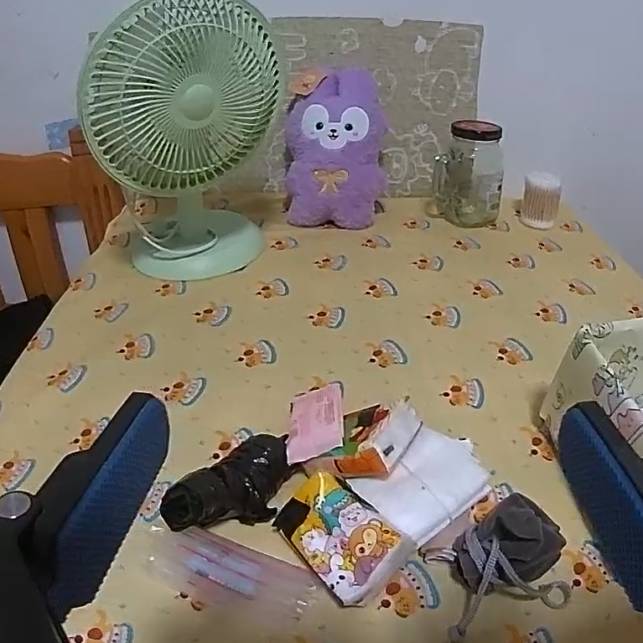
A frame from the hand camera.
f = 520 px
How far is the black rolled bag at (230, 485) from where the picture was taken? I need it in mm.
Estimated at 279 mm.

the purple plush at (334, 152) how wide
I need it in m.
Looks like 0.13 m.

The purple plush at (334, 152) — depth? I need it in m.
Around 0.67 m.

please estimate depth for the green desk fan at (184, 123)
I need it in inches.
Roughly 18 in.

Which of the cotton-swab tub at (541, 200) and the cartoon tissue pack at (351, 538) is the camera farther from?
The cotton-swab tub is further.

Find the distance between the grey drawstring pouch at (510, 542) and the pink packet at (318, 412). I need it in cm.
roughly 17 cm

